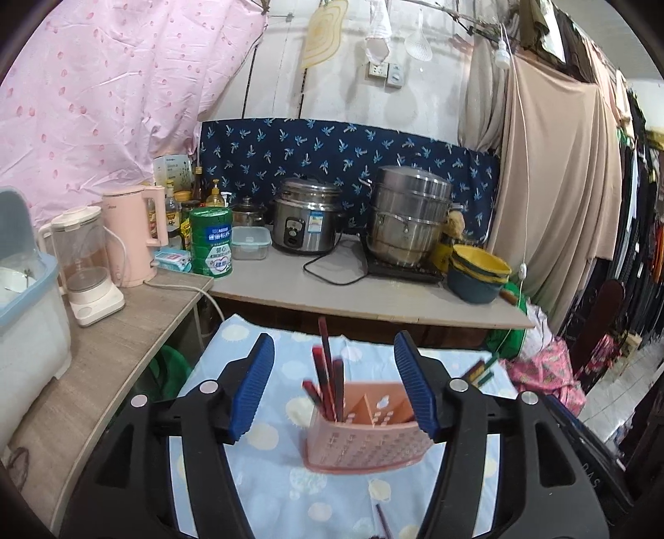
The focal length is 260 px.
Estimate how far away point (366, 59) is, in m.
0.92
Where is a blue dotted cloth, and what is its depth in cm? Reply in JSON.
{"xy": [270, 477], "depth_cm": 24.8}
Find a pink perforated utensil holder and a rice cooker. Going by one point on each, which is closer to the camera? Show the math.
Pink perforated utensil holder: pixel (365, 440), depth ≈ 23.2 cm
Rice cooker: pixel (307, 220), depth ≈ 85.4 cm
Comparison: 23.2 < 85.4
Answer: pink perforated utensil holder
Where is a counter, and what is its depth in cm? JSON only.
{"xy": [374, 303], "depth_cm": 69.4}
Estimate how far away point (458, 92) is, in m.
0.97
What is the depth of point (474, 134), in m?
0.99
